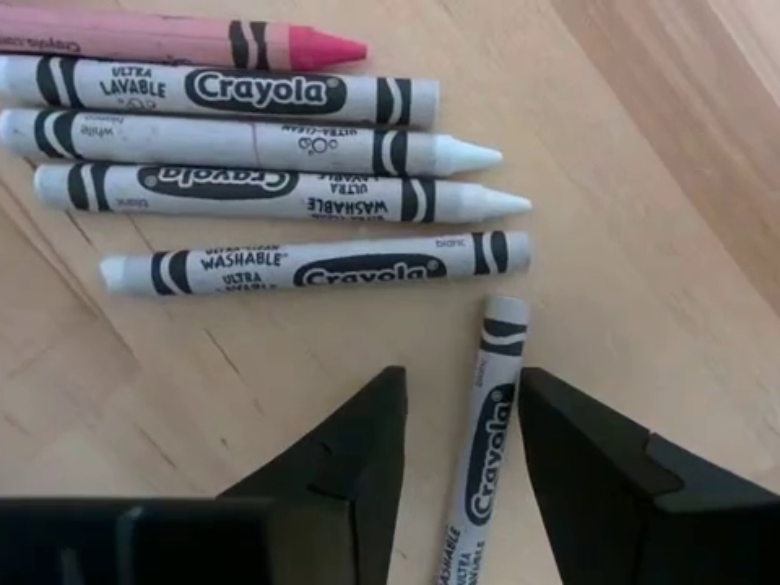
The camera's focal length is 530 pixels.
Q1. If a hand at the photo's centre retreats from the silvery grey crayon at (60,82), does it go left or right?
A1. right

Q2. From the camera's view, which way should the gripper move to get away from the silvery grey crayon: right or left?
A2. right

